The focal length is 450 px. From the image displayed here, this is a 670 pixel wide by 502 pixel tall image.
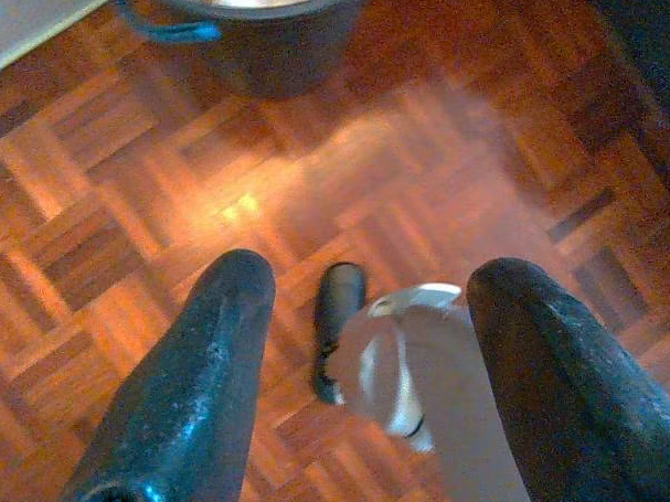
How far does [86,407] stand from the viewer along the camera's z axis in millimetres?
631

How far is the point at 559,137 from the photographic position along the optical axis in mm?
664

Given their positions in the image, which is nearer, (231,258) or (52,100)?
(231,258)

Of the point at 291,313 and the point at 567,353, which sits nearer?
the point at 567,353

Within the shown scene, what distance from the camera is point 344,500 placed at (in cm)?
64.7

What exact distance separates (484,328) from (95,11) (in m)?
0.73

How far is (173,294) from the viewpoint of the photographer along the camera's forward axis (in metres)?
0.64

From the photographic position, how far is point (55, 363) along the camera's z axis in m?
0.63

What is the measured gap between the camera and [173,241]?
0.64 m

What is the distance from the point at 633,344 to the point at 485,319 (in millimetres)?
738

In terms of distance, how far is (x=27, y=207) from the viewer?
2.053 ft

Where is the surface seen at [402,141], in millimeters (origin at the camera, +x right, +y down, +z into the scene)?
(97, -159, 647)

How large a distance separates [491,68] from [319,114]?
0.27 metres

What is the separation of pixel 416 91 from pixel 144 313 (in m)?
0.51

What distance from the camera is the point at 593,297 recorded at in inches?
26.68

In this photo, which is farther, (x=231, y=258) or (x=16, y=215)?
(x=16, y=215)

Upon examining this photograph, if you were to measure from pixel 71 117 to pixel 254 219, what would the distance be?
11.43 inches

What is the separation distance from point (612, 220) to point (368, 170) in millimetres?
385

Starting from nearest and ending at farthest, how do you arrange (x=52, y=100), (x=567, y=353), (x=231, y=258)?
(x=567, y=353)
(x=231, y=258)
(x=52, y=100)

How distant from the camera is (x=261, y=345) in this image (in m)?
0.09

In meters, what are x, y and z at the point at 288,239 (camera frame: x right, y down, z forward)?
(-0.068, -0.016, 0.645)

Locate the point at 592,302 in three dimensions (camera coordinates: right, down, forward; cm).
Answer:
(39.5, 8.0, 67.5)

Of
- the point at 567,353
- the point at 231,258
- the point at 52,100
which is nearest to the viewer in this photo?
the point at 567,353
